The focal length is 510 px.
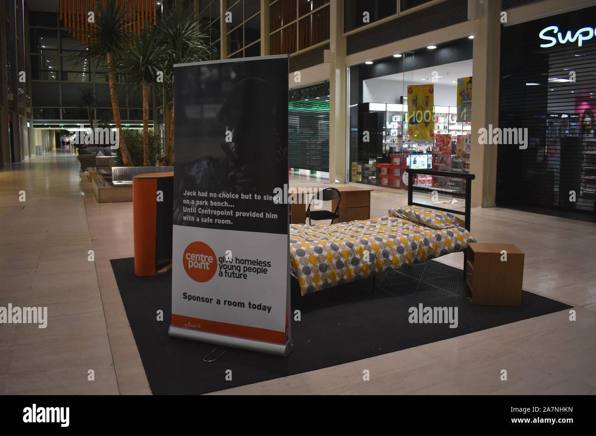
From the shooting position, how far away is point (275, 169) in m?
2.90

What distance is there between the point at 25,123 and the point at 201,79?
3086cm

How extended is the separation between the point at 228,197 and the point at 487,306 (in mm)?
2192

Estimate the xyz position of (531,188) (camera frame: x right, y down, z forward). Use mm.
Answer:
(3969, -503, 8633)

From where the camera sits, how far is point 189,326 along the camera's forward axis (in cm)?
323

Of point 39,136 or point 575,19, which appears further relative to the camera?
point 39,136

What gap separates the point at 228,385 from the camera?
8.73ft

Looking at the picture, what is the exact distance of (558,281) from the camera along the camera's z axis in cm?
452

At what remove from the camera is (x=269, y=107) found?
290 cm

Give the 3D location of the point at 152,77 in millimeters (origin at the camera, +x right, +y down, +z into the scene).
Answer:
(-3013, -2918, 10531)

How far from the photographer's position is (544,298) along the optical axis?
4031 mm

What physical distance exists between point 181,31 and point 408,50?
495cm

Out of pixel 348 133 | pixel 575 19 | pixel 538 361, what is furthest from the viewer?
pixel 348 133

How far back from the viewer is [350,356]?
9.86 ft

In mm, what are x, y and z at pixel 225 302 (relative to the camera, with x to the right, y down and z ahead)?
(-446, 520, 3133)

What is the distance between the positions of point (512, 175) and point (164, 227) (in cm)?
648

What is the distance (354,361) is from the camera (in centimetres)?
294

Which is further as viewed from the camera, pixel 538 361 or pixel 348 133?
pixel 348 133

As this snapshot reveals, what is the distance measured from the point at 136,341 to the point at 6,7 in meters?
25.2

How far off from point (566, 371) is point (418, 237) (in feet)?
5.85

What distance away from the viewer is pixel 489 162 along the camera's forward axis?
29.9ft

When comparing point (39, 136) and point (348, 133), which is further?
point (39, 136)

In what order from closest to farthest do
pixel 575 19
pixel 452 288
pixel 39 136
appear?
pixel 452 288 < pixel 575 19 < pixel 39 136
